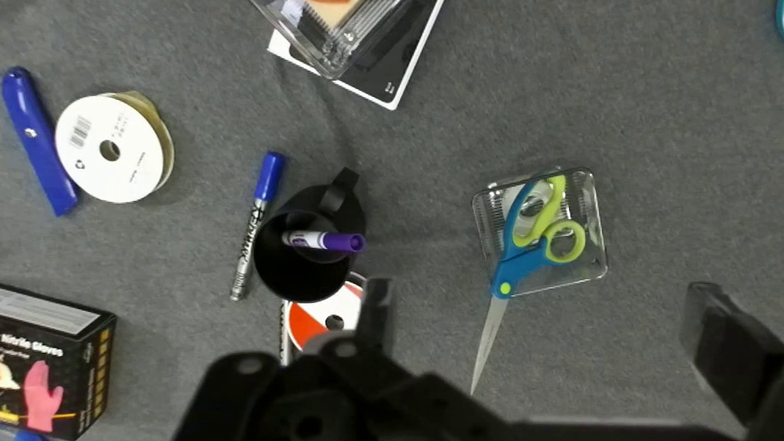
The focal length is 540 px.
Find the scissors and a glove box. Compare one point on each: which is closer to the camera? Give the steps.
Scissors: pixel (506, 282), depth ≈ 45.8 cm
Glove box: pixel (85, 372), depth ≈ 54.4 cm
Depths: 45.8 < 54.4
Closer to the camera: scissors
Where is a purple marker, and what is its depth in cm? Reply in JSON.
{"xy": [325, 241], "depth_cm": 42.0}
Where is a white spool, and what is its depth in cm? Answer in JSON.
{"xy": [124, 133], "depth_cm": 48.8}
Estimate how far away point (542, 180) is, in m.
0.470
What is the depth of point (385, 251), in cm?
54.1
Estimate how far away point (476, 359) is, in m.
0.582
